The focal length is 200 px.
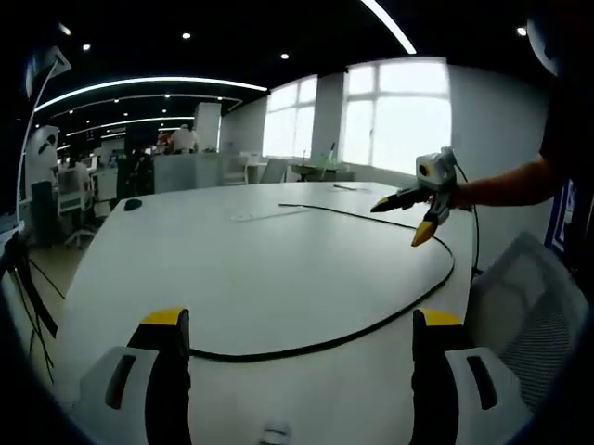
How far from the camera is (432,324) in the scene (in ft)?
0.233

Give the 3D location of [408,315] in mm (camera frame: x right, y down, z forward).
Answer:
(160, 134, 235)

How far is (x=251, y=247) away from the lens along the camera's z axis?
41.2 centimetres

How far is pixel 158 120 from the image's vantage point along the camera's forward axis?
15.225 feet

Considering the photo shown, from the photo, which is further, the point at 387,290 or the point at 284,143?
the point at 284,143

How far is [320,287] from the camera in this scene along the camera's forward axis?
302mm

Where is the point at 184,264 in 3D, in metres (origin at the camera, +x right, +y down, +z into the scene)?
(-0.216, 0.075, 0.316)

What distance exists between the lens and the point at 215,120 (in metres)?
4.984

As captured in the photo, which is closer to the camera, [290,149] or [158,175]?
[158,175]

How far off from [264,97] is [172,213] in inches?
194.16

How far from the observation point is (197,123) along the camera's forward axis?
468.5cm

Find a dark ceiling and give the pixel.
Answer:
[233,38]

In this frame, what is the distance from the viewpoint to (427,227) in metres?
0.268

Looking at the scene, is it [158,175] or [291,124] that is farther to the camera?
[291,124]

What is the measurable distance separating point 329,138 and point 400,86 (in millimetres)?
1493

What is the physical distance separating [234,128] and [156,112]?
115.95 inches

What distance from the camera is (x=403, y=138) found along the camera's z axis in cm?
218.8

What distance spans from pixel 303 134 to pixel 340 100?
1.039 metres
